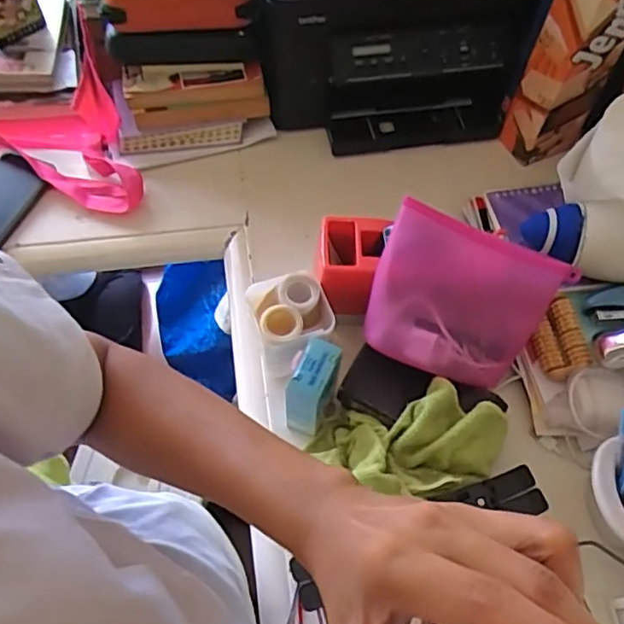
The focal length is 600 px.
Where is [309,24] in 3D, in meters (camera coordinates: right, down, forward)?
(-0.002, -0.334, 0.697)

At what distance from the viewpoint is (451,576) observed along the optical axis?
20.9cm

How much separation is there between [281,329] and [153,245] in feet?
0.819

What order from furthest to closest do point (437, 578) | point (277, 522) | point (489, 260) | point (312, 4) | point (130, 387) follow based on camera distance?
point (312, 4), point (489, 260), point (130, 387), point (277, 522), point (437, 578)

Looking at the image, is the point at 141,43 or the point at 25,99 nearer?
the point at 141,43

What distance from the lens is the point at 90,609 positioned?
0.252 m

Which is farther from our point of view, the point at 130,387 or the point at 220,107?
the point at 220,107

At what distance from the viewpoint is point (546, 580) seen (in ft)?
0.684

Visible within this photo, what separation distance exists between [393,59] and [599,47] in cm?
23.6

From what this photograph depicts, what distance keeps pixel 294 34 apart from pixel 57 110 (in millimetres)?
337

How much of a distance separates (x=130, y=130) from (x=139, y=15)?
0.139 metres

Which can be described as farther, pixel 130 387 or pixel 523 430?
pixel 523 430

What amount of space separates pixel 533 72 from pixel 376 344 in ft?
1.314

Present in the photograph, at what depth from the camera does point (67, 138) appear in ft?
2.656

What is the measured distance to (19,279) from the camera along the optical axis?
0.351 metres

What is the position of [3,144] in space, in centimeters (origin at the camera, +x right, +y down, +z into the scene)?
(-39.8, -21.7, 79.0)

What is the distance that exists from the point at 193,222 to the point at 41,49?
34.2cm

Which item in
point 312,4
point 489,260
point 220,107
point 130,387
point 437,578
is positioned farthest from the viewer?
point 220,107

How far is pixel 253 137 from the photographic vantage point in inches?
32.01

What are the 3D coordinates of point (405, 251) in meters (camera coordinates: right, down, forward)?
(0.092, -0.059, 0.579)

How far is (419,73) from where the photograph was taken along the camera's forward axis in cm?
74.7

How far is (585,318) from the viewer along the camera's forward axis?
2.131 feet

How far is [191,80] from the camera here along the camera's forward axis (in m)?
0.754
